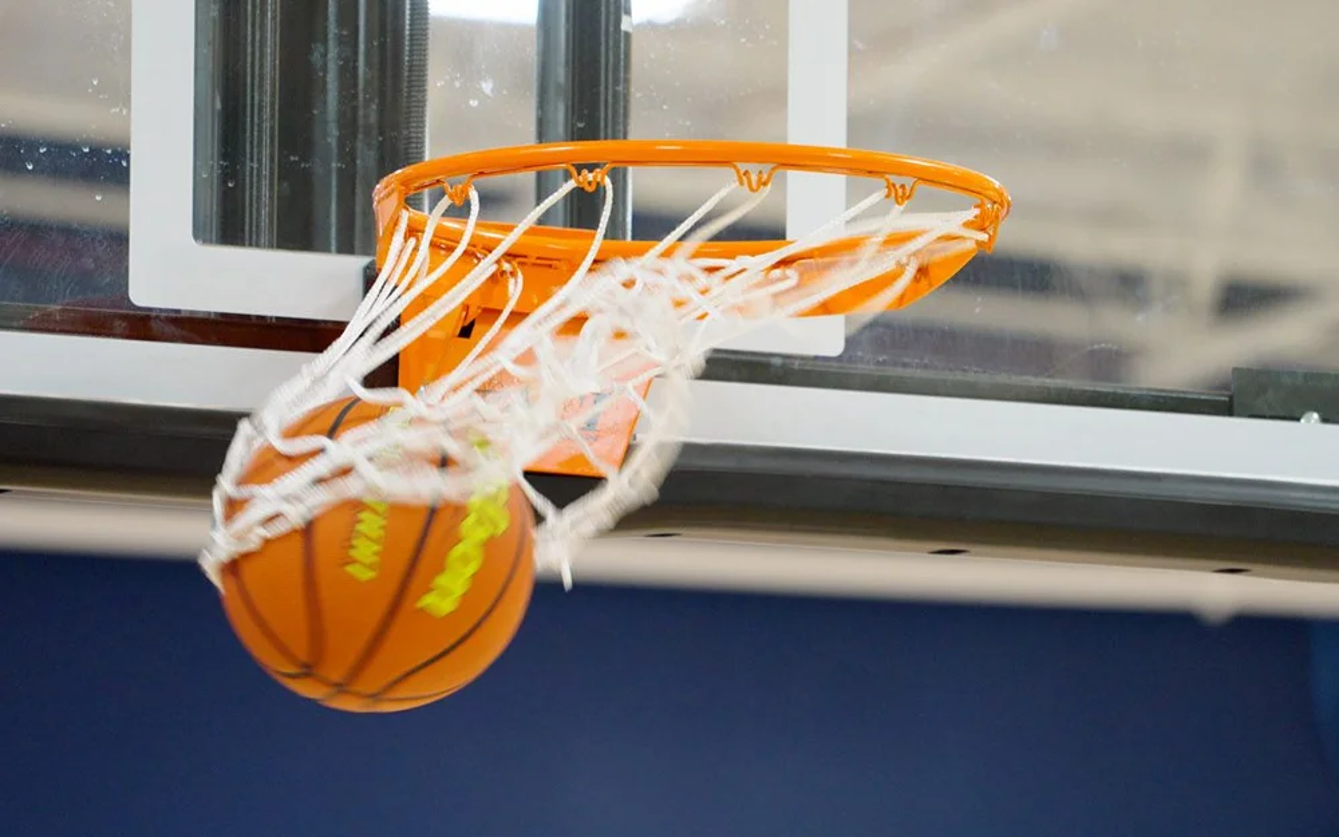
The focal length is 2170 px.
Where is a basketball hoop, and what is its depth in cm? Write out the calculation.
Location: (576, 328)
Edge pixels: (221, 476), (978, 174)
Size in the image = √((978 − 221)² + (476 − 174)²) = 815 px
True size ≈ 66.7 cm
Depth = focal length × true size / size in the image = 2170 × 66.7 / 815 = 177.6 cm
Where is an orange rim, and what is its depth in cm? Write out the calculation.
Location: (662, 156)
Edge pixels: (372, 198), (988, 177)
Size in the image = √((988 − 372)² + (198 − 177)²) = 616 px
True size ≈ 50.9 cm
Depth = focal length × true size / size in the image = 2170 × 50.9 / 616 = 179.3 cm
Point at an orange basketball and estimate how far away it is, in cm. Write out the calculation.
Location: (382, 589)
Edge pixels: (224, 597), (532, 581)
Size in the image = √((532 − 224)² + (597 − 581)²) = 308 px
True size ≈ 21.1 cm
Depth = focal length × true size / size in the image = 2170 × 21.1 / 308 = 148.7 cm
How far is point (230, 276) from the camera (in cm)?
201.9
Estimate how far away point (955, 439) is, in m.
2.245
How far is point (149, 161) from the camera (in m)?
2.013
